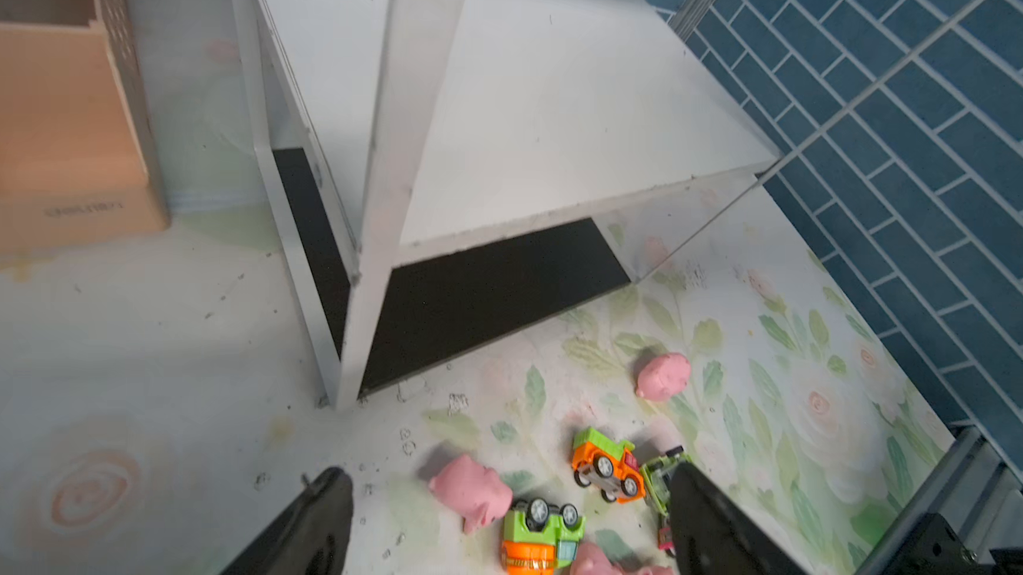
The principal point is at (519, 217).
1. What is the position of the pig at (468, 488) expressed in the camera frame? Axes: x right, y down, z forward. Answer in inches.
(-0.9, 5.3, 9.3)
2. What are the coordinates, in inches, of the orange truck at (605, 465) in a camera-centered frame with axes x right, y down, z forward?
(2.6, 5.5, 10.6)
